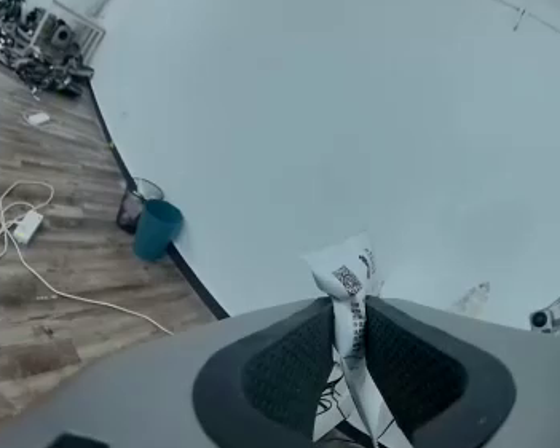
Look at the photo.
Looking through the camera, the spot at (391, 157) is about 89.3 cm away.
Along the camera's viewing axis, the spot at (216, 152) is 140.3 cm out.
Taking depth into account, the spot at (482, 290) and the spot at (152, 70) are 273.6 cm apart.
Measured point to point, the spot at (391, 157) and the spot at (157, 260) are 142.2 cm apart.
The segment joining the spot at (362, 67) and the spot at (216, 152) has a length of 93.5 cm.
